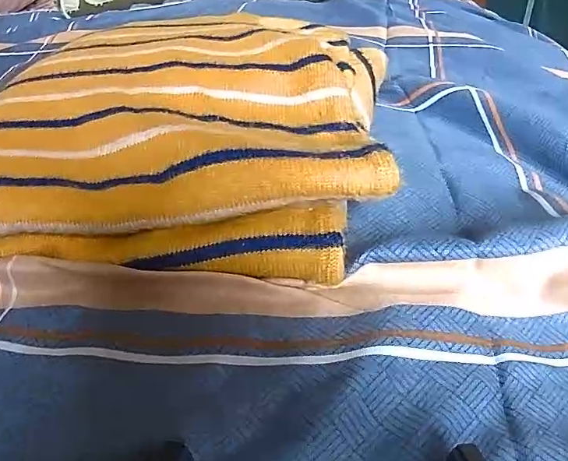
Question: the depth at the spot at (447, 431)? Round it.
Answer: 12 centimeters

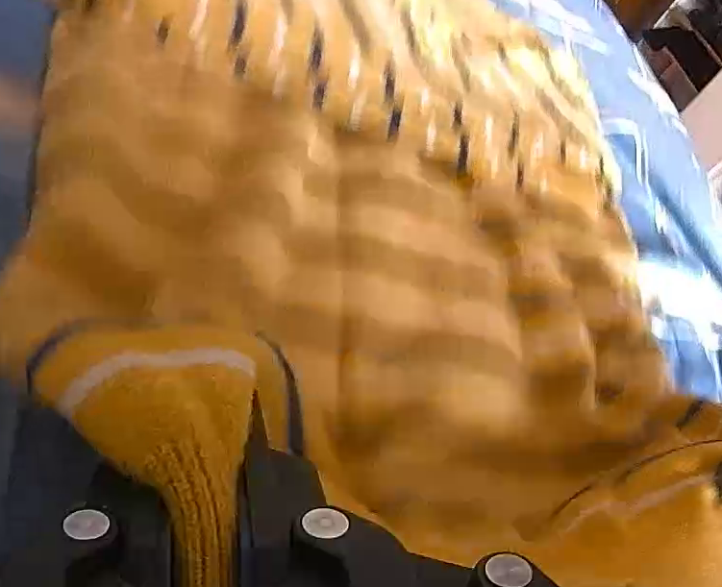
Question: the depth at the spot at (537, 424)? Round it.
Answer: 24 centimeters

